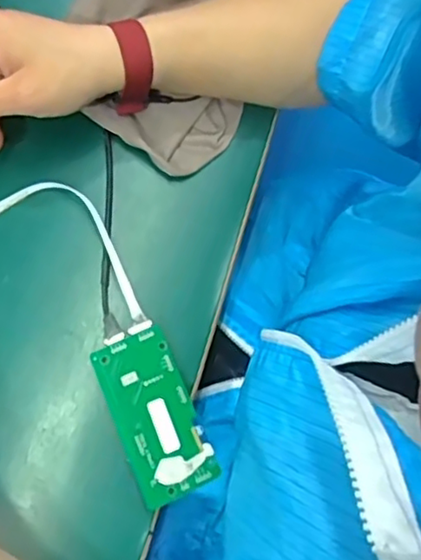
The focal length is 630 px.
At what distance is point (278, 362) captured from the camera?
1.109 ft

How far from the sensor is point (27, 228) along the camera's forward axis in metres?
0.42

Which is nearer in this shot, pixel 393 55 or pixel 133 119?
pixel 393 55

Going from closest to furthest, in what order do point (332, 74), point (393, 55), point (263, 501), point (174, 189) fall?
point (263, 501)
point (393, 55)
point (332, 74)
point (174, 189)

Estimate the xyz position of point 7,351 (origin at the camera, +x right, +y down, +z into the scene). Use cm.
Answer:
(-13.0, 4.5, 40.6)

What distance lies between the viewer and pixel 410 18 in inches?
13.00

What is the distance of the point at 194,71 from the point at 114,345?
0.18 meters

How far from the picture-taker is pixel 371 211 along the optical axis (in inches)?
13.66

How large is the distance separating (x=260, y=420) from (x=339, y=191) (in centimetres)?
26.7

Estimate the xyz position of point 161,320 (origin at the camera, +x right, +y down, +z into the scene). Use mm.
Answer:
(-32, 24, 415)

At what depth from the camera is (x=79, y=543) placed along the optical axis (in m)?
0.40

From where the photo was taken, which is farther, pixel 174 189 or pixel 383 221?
pixel 174 189

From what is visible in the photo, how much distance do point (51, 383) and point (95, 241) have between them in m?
0.09

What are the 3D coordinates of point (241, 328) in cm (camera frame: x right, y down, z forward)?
(2.2, 3.3, 49.3)

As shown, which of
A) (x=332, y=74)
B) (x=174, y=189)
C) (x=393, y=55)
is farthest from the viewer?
(x=174, y=189)

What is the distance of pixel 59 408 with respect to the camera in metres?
0.40

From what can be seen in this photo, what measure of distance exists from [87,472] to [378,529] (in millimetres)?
223

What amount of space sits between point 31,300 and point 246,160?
17.6 cm

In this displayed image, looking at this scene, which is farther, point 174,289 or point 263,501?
point 174,289

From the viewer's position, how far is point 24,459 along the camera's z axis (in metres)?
0.40

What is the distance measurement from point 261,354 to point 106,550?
153 mm

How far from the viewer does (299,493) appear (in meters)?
0.29

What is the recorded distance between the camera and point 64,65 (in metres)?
0.35
